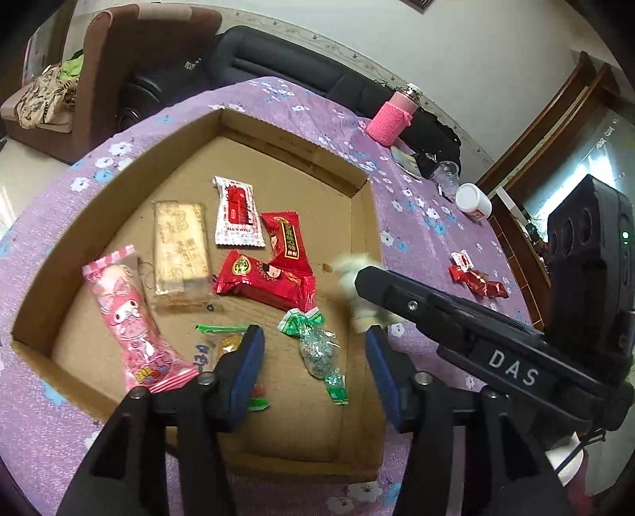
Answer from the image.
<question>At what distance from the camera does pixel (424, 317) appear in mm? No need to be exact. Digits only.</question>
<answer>101</answer>
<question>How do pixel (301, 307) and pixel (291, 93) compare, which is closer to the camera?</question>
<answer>pixel (301, 307)</answer>
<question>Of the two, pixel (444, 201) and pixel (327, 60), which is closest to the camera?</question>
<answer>pixel (444, 201)</answer>
